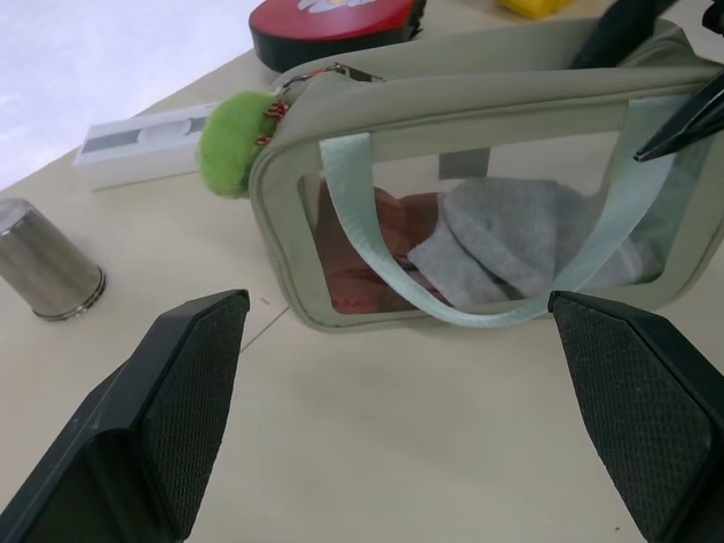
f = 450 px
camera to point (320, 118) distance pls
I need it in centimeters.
Around 21.5 centimeters.
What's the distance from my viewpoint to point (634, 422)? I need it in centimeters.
Around 7.2 centimeters.
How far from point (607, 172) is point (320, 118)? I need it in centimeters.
About 15.0 centimeters.
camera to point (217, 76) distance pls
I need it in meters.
Roughly 0.605 meters from the viewpoint.
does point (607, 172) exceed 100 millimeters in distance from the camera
yes
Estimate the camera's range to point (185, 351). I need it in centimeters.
6.9 centimeters from the camera.
